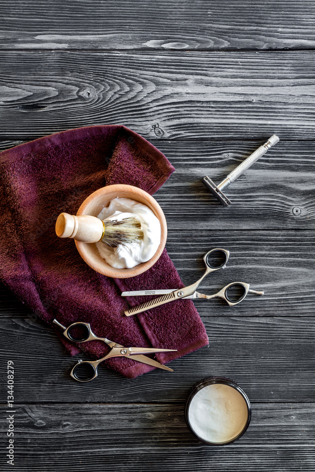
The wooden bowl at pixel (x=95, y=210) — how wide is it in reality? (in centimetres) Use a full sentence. The width of the wooden bowl at pixel (x=95, y=210) is 10.7 cm.
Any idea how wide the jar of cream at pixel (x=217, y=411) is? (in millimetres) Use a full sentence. In reality, the jar of cream at pixel (x=217, y=411) is 83 mm wide.
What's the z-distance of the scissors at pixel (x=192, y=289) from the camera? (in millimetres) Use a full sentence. In this image, the depth of the scissors at pixel (x=192, y=289) is roughly 627 mm.
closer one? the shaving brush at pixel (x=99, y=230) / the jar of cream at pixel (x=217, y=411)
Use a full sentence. Of the two, the shaving brush at pixel (x=99, y=230) and the jar of cream at pixel (x=217, y=411), the one nearest the camera is the shaving brush.
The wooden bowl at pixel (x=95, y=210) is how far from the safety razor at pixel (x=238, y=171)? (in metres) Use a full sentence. The safety razor at pixel (x=238, y=171) and the wooden bowl at pixel (x=95, y=210) are 0.186 m apart.
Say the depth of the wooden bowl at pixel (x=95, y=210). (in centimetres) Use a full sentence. In this image, the depth of the wooden bowl at pixel (x=95, y=210) is roughly 58.5 cm.
